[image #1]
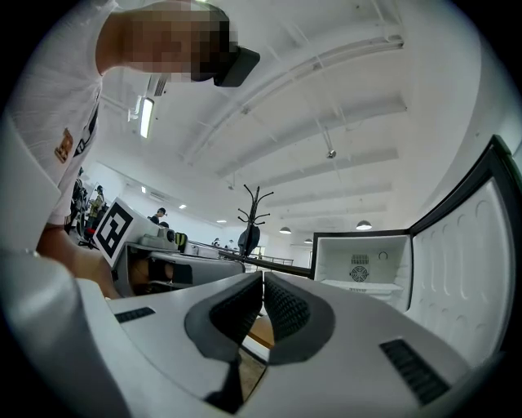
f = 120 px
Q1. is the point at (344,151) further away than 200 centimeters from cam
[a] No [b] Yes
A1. b

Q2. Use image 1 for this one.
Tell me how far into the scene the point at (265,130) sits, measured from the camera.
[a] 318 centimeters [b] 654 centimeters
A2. a

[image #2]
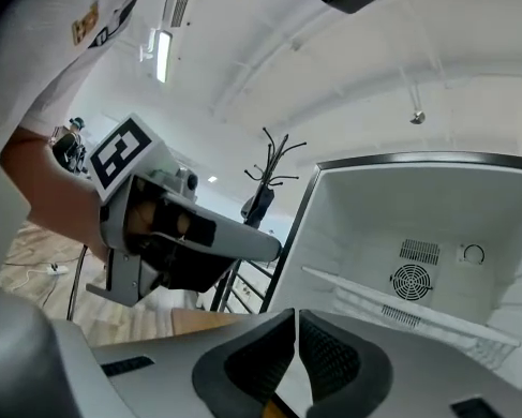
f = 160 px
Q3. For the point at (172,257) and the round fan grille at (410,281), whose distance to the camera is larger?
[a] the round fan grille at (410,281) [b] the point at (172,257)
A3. a

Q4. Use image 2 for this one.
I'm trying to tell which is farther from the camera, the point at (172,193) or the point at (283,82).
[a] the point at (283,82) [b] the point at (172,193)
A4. a

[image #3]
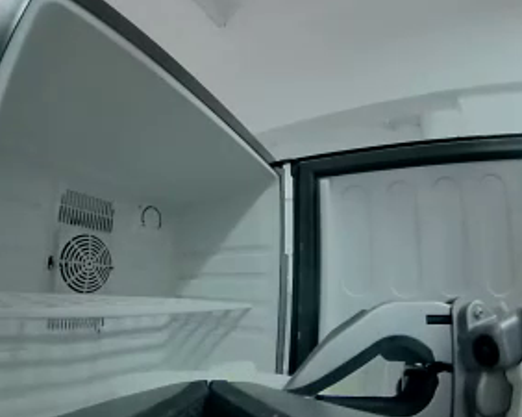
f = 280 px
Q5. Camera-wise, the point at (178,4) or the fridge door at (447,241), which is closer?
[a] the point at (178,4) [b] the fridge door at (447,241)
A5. b

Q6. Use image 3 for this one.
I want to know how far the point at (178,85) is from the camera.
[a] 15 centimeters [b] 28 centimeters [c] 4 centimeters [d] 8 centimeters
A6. b

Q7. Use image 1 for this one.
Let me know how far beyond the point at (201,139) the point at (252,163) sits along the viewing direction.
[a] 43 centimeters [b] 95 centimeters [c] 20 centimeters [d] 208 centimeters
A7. b

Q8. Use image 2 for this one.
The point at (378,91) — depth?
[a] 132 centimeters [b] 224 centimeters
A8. b

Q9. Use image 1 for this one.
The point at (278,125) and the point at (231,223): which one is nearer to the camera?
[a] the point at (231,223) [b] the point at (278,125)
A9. b

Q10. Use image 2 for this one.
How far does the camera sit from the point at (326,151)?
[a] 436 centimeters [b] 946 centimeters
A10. a

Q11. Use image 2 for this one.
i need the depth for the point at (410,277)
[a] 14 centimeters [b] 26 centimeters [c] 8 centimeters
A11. b

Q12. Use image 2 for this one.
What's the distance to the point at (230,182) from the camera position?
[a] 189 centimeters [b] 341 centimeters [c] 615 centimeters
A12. c

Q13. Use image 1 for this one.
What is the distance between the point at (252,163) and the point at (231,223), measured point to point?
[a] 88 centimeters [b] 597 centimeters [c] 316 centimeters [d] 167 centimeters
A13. c

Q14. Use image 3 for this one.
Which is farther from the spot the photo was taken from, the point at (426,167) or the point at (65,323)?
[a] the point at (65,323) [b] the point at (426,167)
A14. b

